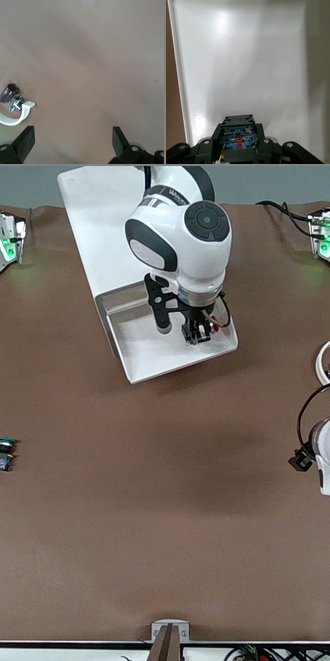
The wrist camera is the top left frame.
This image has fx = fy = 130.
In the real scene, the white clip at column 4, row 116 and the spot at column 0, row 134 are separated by 9.2 cm, point to point.
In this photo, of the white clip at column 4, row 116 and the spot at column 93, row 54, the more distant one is the white clip at column 4, row 116.
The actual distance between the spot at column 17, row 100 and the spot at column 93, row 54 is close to 24.9 cm.
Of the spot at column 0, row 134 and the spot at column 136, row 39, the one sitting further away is the spot at column 0, row 134.
